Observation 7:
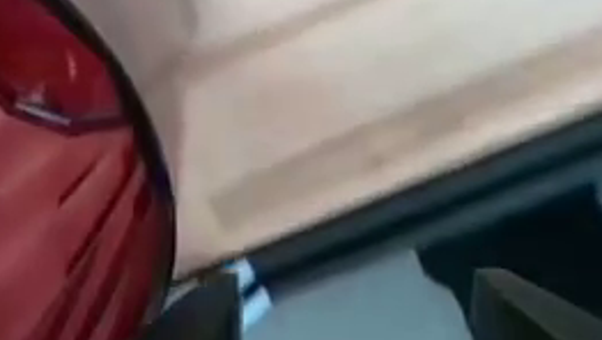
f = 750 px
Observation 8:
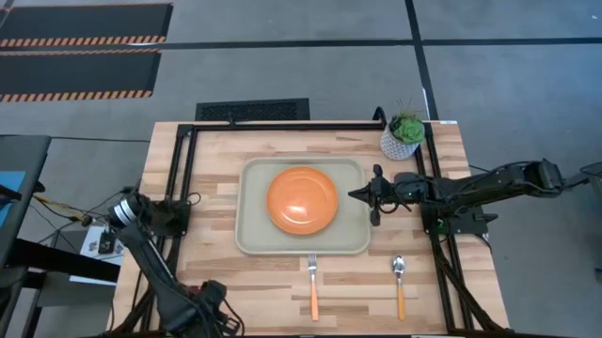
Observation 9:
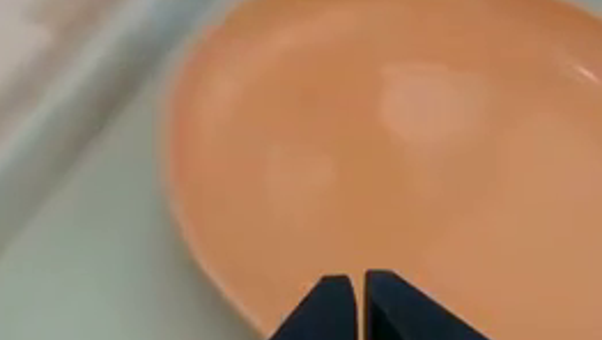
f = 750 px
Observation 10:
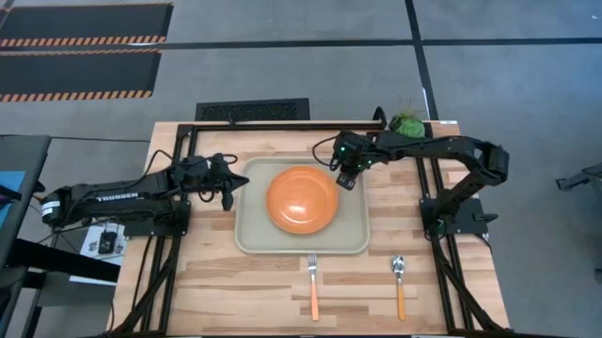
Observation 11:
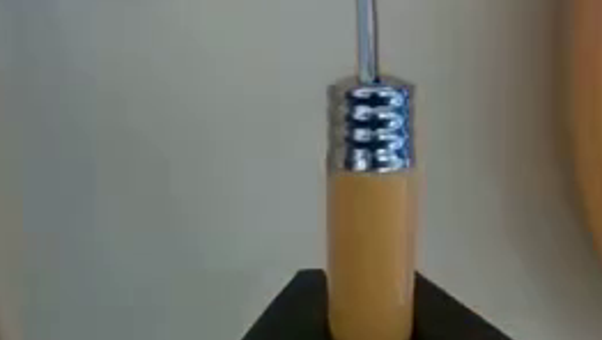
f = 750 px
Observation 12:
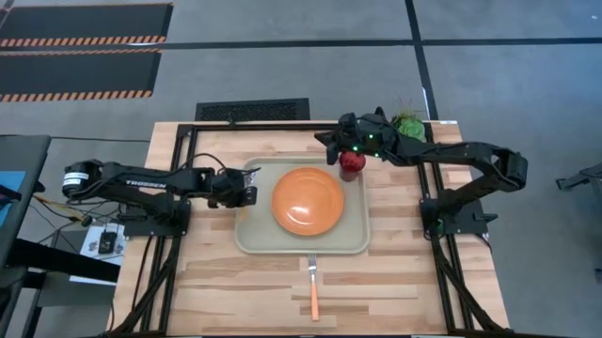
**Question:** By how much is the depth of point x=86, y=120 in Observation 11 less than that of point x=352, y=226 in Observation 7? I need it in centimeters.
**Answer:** 9.0 centimeters.

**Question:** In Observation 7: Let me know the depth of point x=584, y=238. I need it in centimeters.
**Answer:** Roughly 22.8 centimeters.

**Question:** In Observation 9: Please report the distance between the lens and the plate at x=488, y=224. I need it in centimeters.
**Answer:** Roughly 29.3 centimeters.

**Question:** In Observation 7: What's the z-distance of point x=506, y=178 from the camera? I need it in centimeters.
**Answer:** Roughly 21.3 centimeters.

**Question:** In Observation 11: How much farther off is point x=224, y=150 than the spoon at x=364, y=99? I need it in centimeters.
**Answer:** Roughly 6.5 centimeters.

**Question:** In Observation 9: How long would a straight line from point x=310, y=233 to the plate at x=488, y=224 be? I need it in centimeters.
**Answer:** Roughly 7.4 centimeters.

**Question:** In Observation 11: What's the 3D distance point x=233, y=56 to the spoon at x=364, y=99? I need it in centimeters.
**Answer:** Roughly 6.7 centimeters.

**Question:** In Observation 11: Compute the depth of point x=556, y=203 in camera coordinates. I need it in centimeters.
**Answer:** Roughly 19.5 centimeters.

